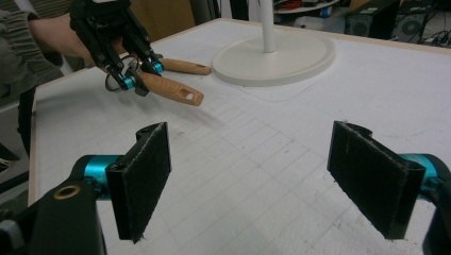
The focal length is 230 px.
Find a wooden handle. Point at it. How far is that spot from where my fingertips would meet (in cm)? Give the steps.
Where the fingertips would meet: pixel (244, 140), depth ≈ 11.2 cm
Wooden handle: pixel (165, 87), depth ≈ 27.6 cm
Forward = object depth - fingertip depth = 27.6 - 11.2 = 16.4 cm
Right of the fingertips ≈ -8.1 cm
Down from the fingertips ≈ -5.4 cm
Distance = √(forward² + right² + down²) = √(16.4² + (-8.1)² + (-5.4)²) = 19.1 cm
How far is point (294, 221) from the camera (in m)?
0.169
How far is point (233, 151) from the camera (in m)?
0.239
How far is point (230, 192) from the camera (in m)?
0.199
